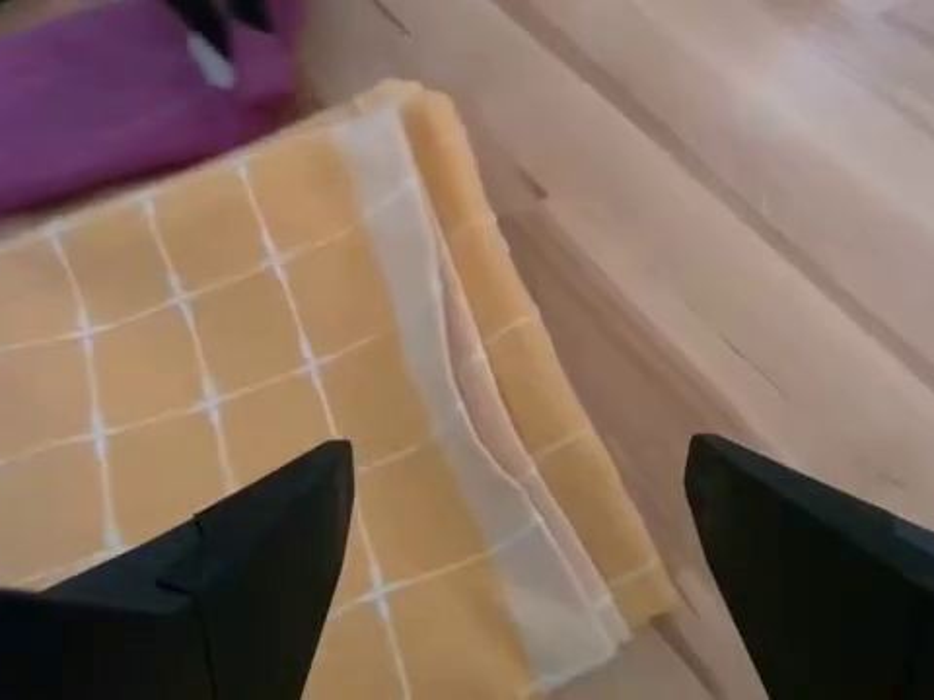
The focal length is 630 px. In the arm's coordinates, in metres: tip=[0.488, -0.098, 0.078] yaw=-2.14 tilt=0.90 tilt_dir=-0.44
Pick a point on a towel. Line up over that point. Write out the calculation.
Towel: at (514, 564)
Spot straight below the gripper: (551, 562)
Offset right in the image: about -0.010 m
Offset up in the image: about 0.001 m
Image right, in the arm's axes = (cos(yaw), sin(yaw)) = (cos(-2.14), sin(-2.14)) = (-0.539, -0.842)
Image up, in the arm's axes = (-sin(yaw), cos(yaw)) = (0.842, -0.539)
Move = offset right * image right + offset up * image up = -0.010 * (-0.539, -0.842) + 0.001 * (0.842, -0.539) = (0.006, 0.008) m
Goal = tip + move = (0.488, -0.098) + (0.006, 0.008) = (0.494, -0.090) m
Length of the move = sqrt(0.006^2 + 0.008^2) = 0.010 m
Lined up before the move (within 0.02 m)? 0.010 < 0.02, so yes
